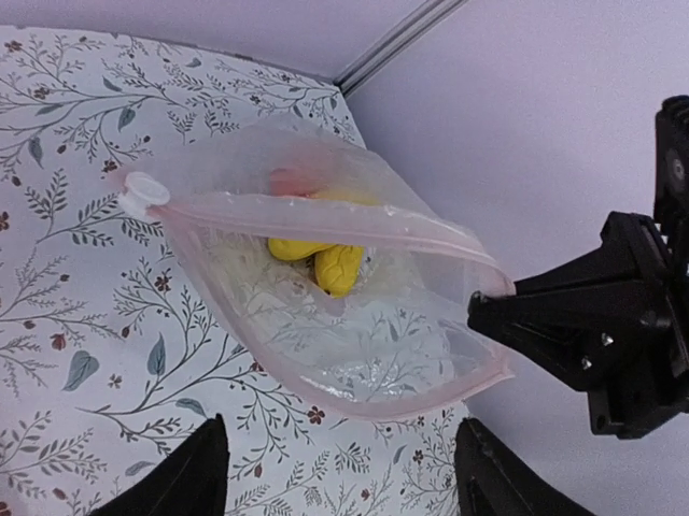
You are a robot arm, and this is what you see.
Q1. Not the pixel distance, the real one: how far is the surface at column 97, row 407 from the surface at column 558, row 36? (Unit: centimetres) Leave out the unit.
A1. 66.1

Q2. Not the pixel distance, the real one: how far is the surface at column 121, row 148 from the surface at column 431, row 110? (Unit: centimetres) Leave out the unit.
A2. 45.5

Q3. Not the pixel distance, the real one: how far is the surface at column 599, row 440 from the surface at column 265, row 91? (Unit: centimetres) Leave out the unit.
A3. 71.9

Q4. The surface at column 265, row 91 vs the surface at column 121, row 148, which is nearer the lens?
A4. surface at column 121, row 148

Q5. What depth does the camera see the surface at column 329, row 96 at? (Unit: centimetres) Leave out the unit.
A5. 55.7

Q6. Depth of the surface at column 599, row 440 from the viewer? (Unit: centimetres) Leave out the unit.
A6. 42.8

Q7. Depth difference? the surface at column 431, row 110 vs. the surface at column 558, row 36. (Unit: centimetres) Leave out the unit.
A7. 15.2

